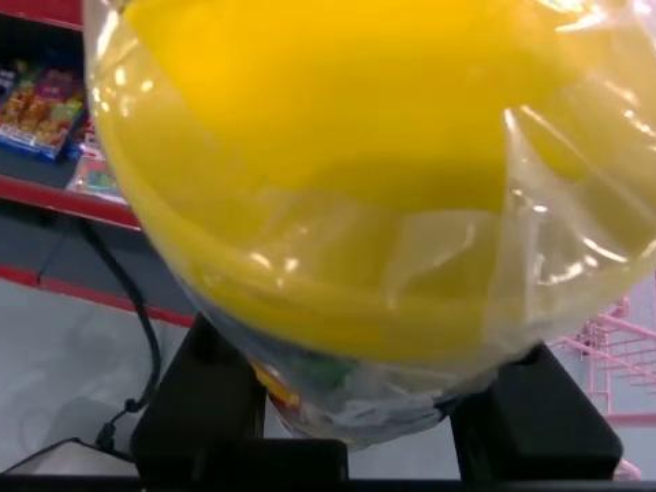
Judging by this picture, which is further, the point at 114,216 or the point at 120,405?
the point at 120,405

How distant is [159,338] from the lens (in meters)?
1.17

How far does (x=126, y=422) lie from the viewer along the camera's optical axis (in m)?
1.07

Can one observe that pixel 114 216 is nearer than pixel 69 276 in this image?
Yes

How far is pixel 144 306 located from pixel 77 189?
17.03 inches

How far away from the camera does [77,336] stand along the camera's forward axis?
3.769ft

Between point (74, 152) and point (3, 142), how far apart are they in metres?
0.13

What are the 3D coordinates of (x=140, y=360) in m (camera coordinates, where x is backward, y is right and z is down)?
(-1.146, -0.487, 0.297)

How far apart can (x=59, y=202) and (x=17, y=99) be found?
224mm

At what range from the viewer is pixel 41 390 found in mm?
1095

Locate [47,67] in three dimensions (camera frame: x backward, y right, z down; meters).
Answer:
(-0.863, -0.554, -0.352)

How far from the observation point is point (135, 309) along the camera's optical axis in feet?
3.71

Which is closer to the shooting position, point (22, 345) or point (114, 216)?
point (114, 216)

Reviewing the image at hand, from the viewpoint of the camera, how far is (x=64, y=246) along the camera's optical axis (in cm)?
116.0

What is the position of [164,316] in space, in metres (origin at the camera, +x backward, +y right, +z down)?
(-1.142, -0.421, 0.183)

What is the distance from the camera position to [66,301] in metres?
1.18

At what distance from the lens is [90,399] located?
43.23 inches

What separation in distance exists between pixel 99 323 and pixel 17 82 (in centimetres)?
61.5

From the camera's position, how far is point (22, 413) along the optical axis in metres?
1.07

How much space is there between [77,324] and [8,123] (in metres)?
0.57

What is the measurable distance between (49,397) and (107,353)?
0.16 meters
